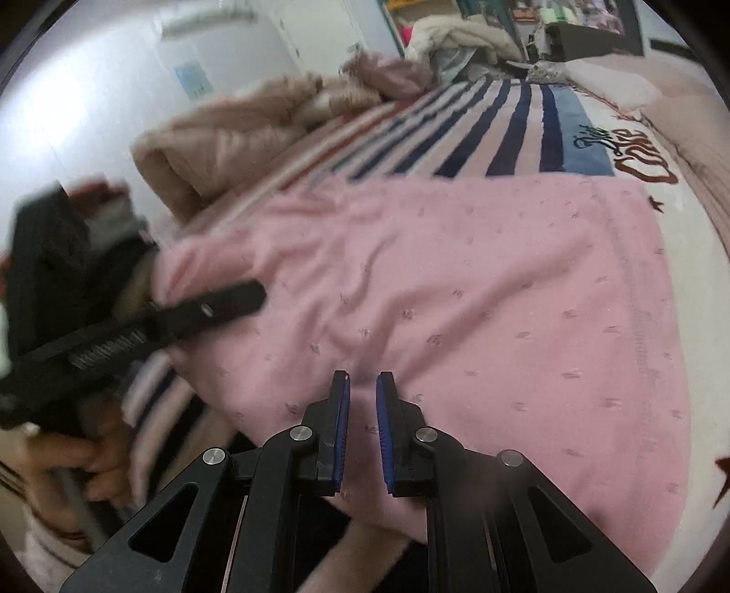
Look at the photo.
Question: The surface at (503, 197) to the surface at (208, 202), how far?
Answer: 662 mm

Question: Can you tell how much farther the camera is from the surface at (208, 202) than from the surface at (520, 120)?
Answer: 242 mm

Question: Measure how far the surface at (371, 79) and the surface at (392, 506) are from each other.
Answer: 1007 mm

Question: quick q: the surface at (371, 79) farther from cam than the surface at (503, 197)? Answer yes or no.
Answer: Yes

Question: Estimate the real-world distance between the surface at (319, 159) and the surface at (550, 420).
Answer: 565 mm

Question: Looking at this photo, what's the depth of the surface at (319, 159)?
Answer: 506 mm

